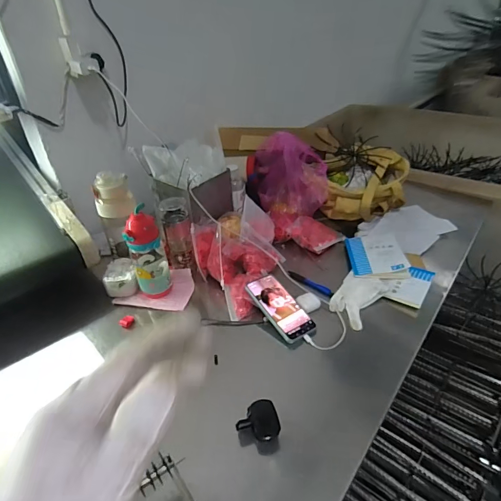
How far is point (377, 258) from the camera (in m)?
0.92
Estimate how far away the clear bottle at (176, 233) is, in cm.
89.3
